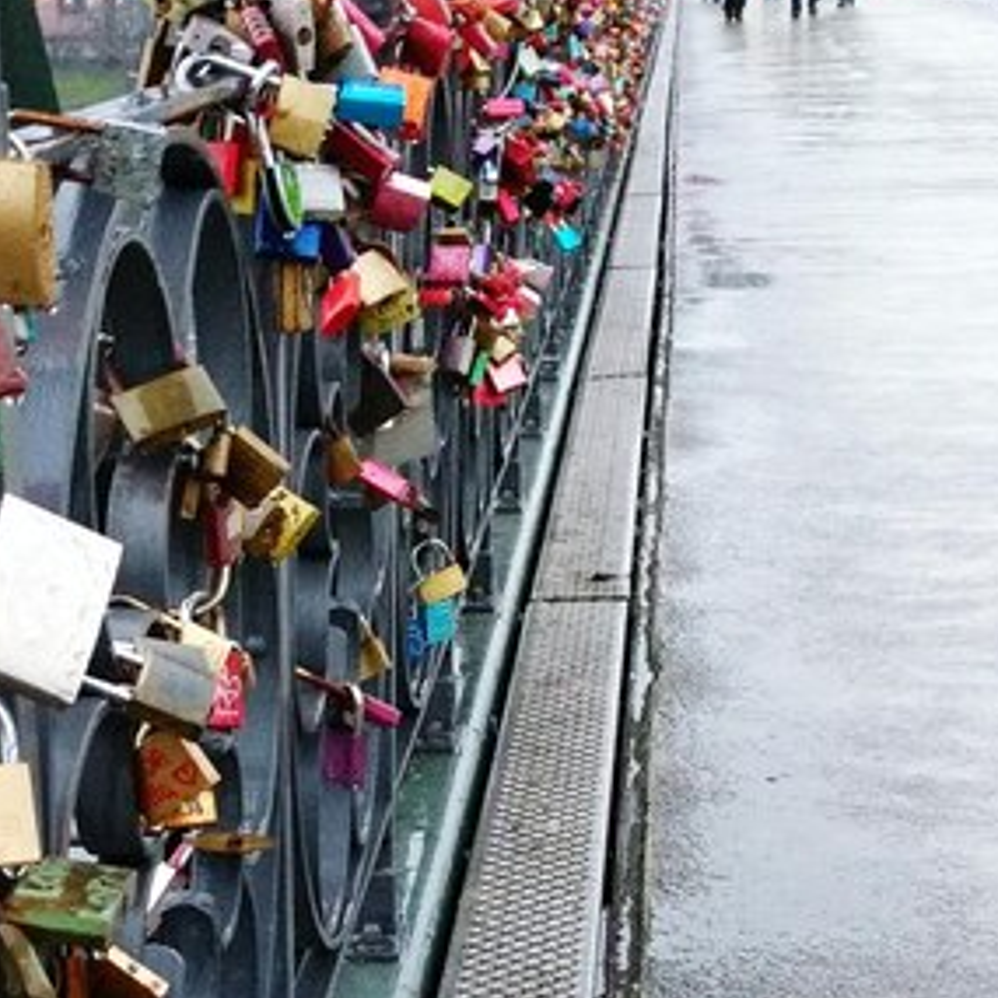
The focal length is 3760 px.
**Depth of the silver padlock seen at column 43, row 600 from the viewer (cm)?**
The silver padlock seen at column 43, row 600 has a depth from the camera of 101 cm.

